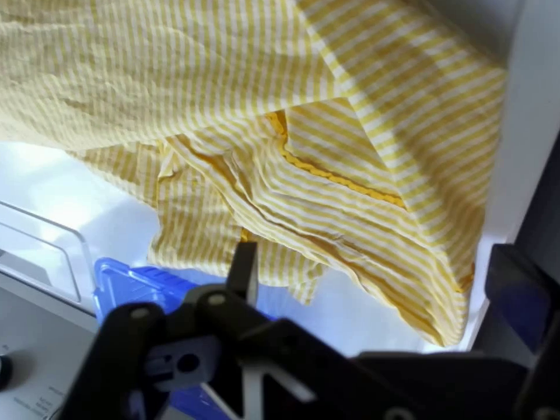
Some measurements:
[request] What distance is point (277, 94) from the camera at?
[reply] The depth is 26.1 cm.
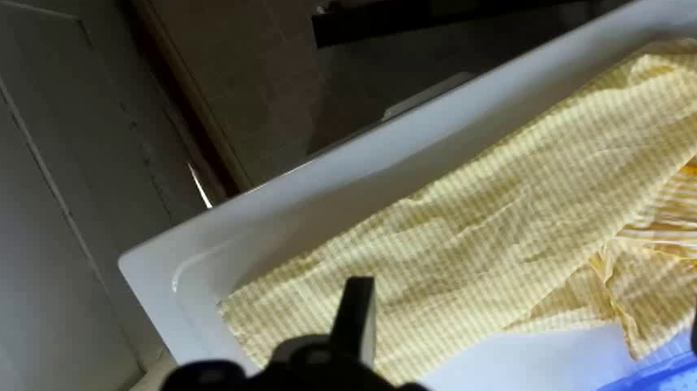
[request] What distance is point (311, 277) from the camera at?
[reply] The depth is 59.1 cm.
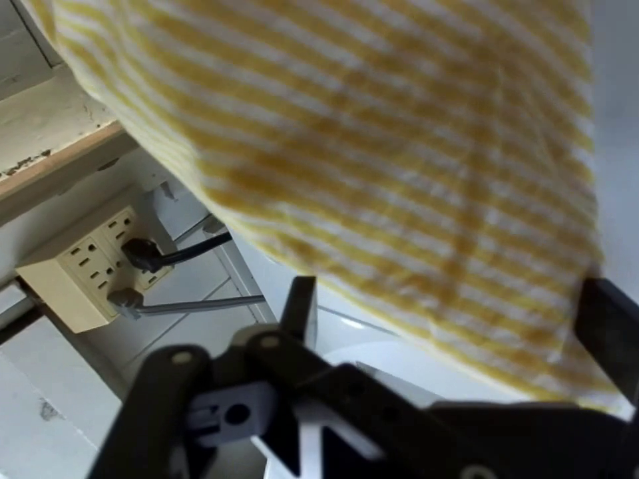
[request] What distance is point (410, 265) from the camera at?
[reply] The depth is 14.7 cm.
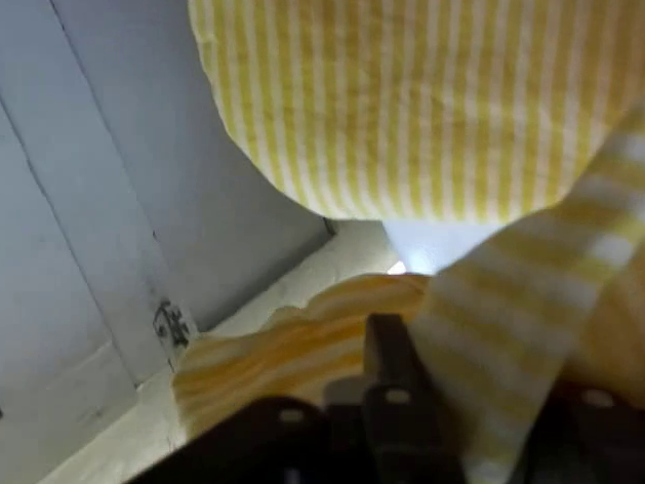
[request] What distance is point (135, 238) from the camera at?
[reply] The depth is 61.4 cm.
